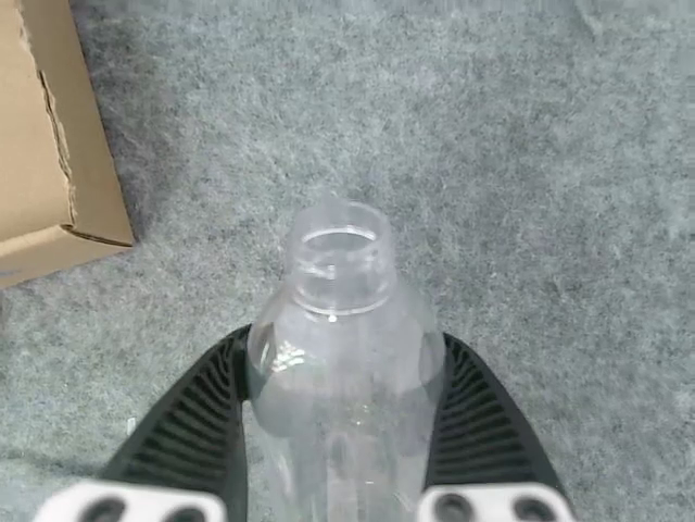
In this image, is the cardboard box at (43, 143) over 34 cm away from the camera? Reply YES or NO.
NO
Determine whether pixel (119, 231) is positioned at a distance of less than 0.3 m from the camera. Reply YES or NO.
YES
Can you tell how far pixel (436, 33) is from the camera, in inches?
roughly 8.6 in
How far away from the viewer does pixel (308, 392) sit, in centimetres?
roughly 11.3 cm
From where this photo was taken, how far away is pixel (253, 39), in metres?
roughly 0.220 m
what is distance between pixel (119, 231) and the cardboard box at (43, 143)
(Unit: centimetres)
roughly 6.2 cm
